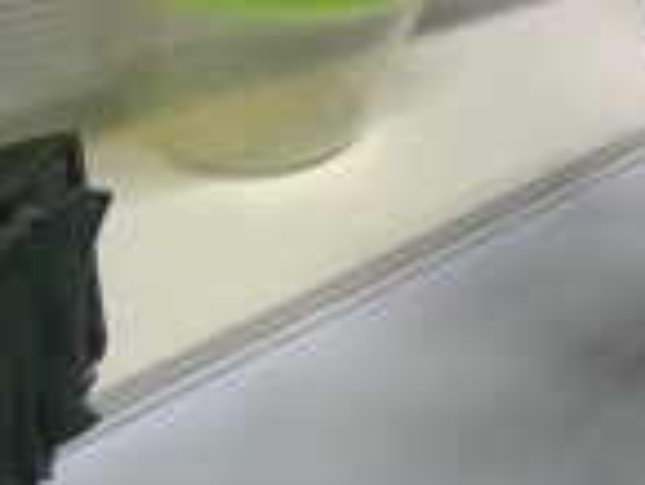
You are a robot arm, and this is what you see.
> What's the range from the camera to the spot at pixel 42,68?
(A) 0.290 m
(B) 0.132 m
(A)
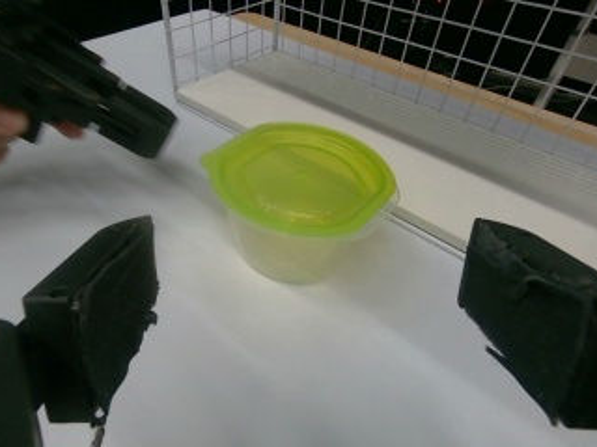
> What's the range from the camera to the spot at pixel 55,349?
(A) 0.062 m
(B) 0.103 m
(A)
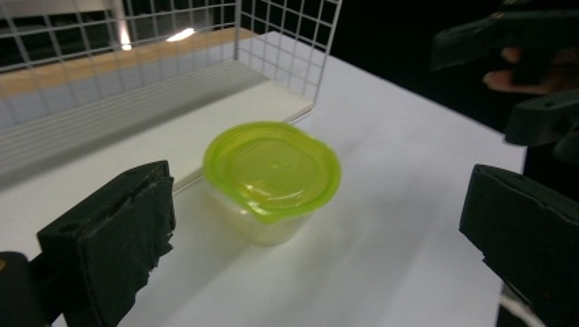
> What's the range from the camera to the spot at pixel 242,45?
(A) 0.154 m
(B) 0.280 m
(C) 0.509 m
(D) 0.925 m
(C)
